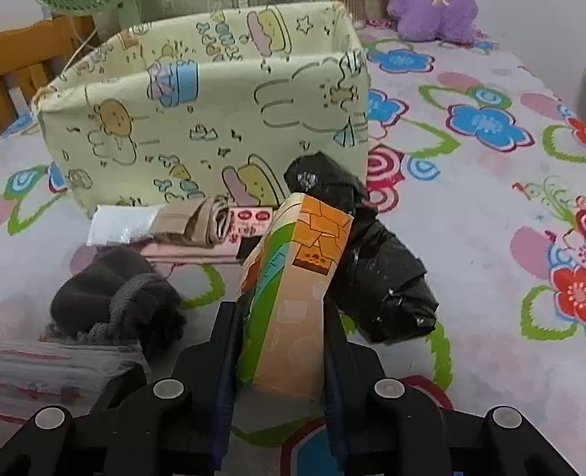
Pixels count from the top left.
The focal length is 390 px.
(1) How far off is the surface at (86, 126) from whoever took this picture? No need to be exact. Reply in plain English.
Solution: The estimated depth of the surface at (86, 126) from the camera is 0.19 m.
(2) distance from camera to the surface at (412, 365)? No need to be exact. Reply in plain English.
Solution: The surface at (412, 365) sits 0.16 m from the camera.
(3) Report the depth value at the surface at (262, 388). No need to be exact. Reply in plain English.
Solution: The scene depth at the surface at (262, 388) is 0.09 m.
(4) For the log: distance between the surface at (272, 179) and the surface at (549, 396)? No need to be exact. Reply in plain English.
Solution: The direct distance between the surface at (272, 179) and the surface at (549, 396) works out to 0.18 m.
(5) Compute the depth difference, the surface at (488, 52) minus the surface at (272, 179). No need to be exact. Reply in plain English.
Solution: Subtracting the depth of the surface at (272, 179) from that of the surface at (488, 52) gives 0.23 m.
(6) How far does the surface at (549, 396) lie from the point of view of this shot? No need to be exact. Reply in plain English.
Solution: The surface at (549, 396) has a depth from the camera of 0.14 m.
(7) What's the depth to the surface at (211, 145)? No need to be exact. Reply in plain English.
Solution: The camera sees the surface at (211, 145) at a depth of 0.20 m.
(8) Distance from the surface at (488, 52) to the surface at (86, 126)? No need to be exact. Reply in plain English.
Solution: Straight-line distance, the surface at (86, 126) to the surface at (488, 52): 0.50 m.
